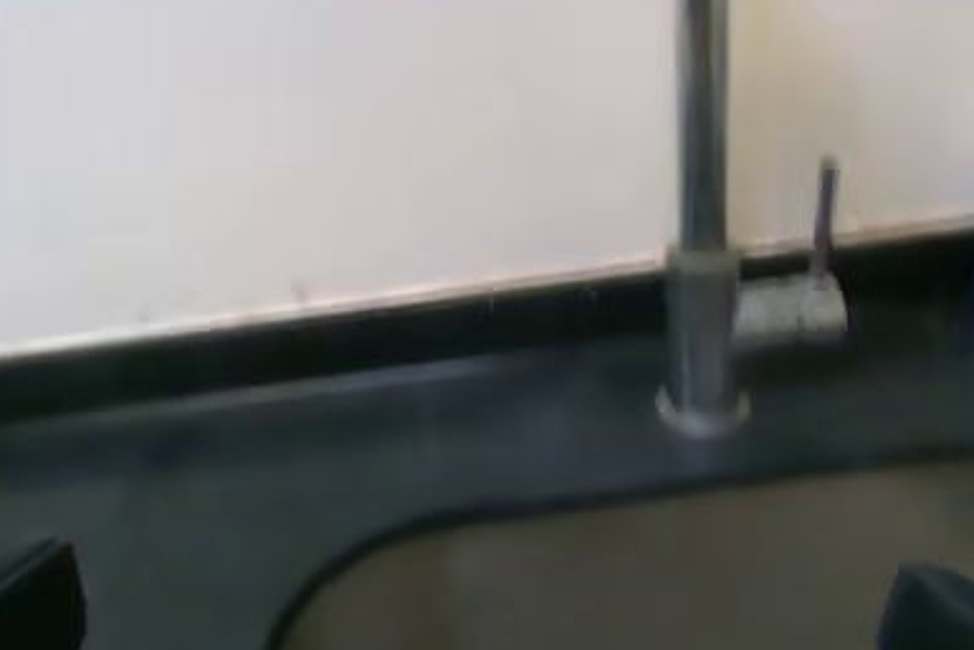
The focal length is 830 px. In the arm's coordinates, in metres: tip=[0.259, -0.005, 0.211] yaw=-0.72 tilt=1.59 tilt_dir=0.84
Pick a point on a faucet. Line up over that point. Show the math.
Faucet: pixel (702, 125)
Spot straight below the gripper: below the image
Offset right in the image ≈ 0.088 m
Offset up in the image ≈ 0.306 m
Image right, in the arm's axes = (cos(yaw), sin(yaw)) = (cos(-0.72), sin(-0.72)) = (0.752, -0.659)
Image up, in the arm's axes = (-sin(yaw), cos(yaw)) = (0.659, 0.752)
Move = offset right × image right + offset up × image up = 0.088 × (0.752, -0.659) + 0.306 × (0.659, 0.752) = (0.268, 0.172) m
Target = tip + move = (0.259, -0.005) + (0.268, 0.172) = (0.527, 0.167) m
Distance to move = √(0.268² + 0.172²) = 0.318 m
Lined up already (within 0.02 m)? 0.318 ≥ 0.02, so no
